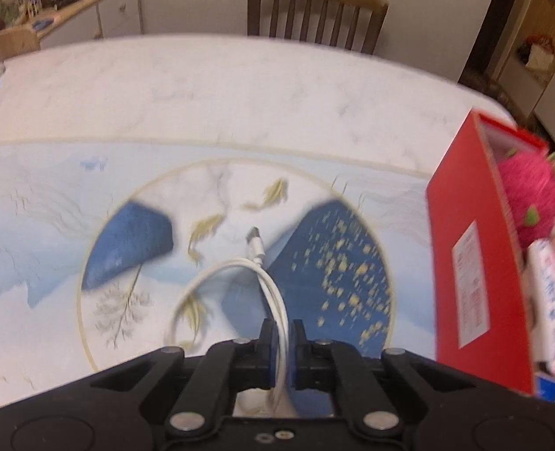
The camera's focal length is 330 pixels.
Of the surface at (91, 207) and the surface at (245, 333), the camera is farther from the surface at (91, 207).
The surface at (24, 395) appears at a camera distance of 16 cm.
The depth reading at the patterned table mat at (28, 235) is 24 cm.
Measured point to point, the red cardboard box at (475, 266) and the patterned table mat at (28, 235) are 37 cm apart.
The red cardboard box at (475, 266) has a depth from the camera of 18 cm.
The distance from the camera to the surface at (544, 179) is 19 cm.
